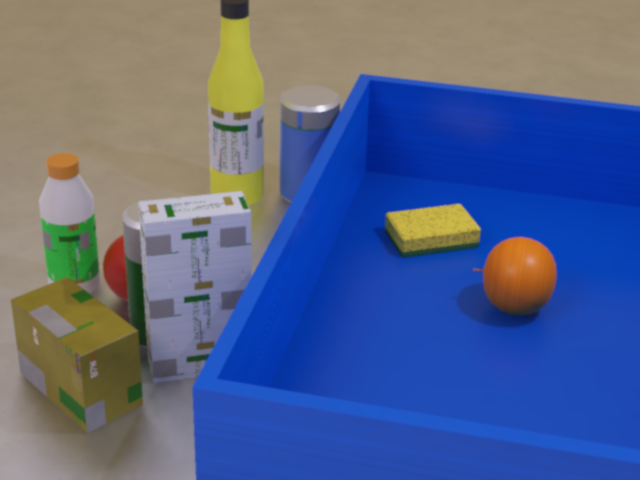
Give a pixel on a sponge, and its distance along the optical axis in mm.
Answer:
(432, 230), 1227 mm

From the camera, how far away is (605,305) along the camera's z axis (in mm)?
1158

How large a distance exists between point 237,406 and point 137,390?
0.604 ft

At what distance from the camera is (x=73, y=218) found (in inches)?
43.66

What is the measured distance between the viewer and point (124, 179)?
4.479 ft

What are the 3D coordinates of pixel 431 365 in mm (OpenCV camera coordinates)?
(101, 114, 1066)

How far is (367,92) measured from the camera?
4.354 ft

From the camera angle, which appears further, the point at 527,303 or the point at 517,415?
the point at 527,303

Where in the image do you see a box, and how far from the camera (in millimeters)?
[191,276], 991 millimeters

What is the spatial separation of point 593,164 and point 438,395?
418mm

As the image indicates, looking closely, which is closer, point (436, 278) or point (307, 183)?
point (307, 183)

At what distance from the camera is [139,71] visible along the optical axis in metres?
1.64

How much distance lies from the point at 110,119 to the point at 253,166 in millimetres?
292

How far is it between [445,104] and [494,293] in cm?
29.7

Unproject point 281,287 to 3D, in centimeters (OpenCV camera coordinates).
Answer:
(-3.4, 4.1, 102.5)

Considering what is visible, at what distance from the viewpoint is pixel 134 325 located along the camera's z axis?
1.07 m

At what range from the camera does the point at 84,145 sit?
4.719ft

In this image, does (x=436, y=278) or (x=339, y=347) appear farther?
(x=436, y=278)

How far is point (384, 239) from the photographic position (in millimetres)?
1257
